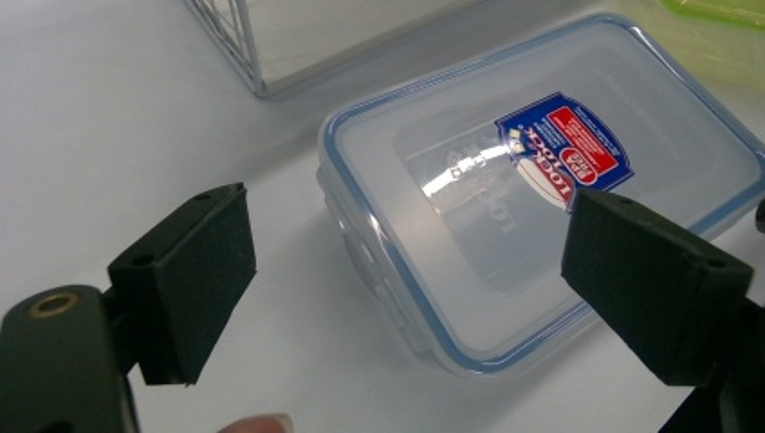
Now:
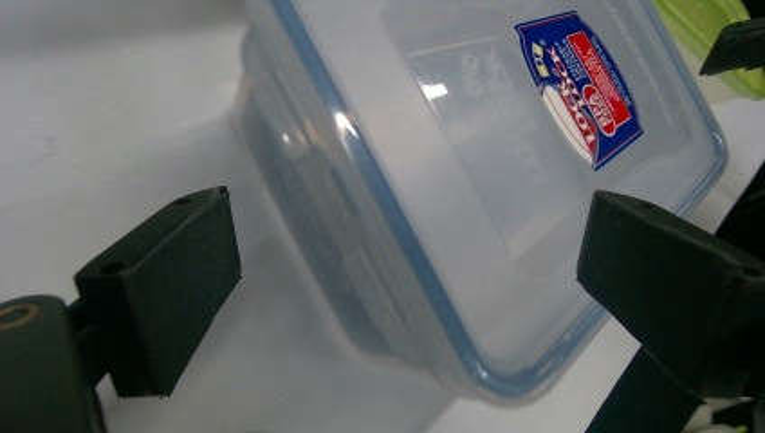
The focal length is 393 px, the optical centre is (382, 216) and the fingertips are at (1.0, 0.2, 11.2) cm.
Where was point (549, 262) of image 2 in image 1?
[519, 283]
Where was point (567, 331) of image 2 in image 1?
[541, 331]
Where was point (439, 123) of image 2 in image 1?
[429, 201]
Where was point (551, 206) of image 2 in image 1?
[522, 245]
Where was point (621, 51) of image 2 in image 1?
[614, 109]
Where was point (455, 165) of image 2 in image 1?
[443, 228]
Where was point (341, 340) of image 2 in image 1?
[408, 353]
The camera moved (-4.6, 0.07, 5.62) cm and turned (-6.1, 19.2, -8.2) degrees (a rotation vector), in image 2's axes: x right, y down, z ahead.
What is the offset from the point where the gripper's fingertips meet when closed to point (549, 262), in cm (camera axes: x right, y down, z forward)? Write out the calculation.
Same point in image 1: (519, 283)
Lens distortion: small
Without the rotation = (519, 283) rotated by (6.1, -19.2, 8.2) degrees = (374, 246)
Parallax in x = 374 - 549 = -175 px
Pixels from centre = 374 - 382 = -8 px
Depth = (focal length × move right - pixels from centre × move ahead) / parallax = (393 × (-4.6) - (-8) × 5.62) / (-175) = (-1807.8 - (-44.96)) / (-175) = -1762.84 / (-175) = 10.1 cm
Right of the camera = (x - centre x) × depth / focal length = (549 - 382) × 10.1 / 393 = 4.3 cm
Down from the camera = (y - centre y) × depth / focal length = (262 - 216) × 10.1 / 393 = 1.2 cm
From the fingertips = (right, down, depth) - fingertips = (4.3, 1.2, 10.1) - (1.0, 0.2, 11.2) = (3.3, 1.0, -1.1) cm
If I closed now, would that point be between the fingertips? maybe
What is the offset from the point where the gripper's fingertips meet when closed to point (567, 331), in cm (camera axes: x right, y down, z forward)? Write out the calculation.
Same point in image 1: (541, 331)
Lens distortion: small
Without the rotation = (541, 331) rotated by (6.1, -19.2, 8.2) degrees = (386, 291)
Parallax in x = 386 - 567 = -181 px
Pixels from centre = 386 - 382 = 4 px
Depth = (focal length × move right - pixels from centre × move ahead) / parallax = (393 × (-4.6) - 4 × 5.62) / (-181) = (-1807.8 - 22.48) / (-181) = -1830.28 / (-181) = 10.1 cm
Right of the camera = (x - centre x) × depth / focal length = (567 - 382) × 10.1 / 393 = 4.8 cm
Down from the camera = (y - centre y) × depth / focal length = (331 - 216) × 10.1 / 393 = 3.0 cm
From the fingertips = (right, down, depth) - fingertips = (4.8, 3.0, 10.1) - (1.0, 0.2, 11.2) = (3.8, 2.8, -1.1) cm
If I closed now, would that point be between the fingertips? no
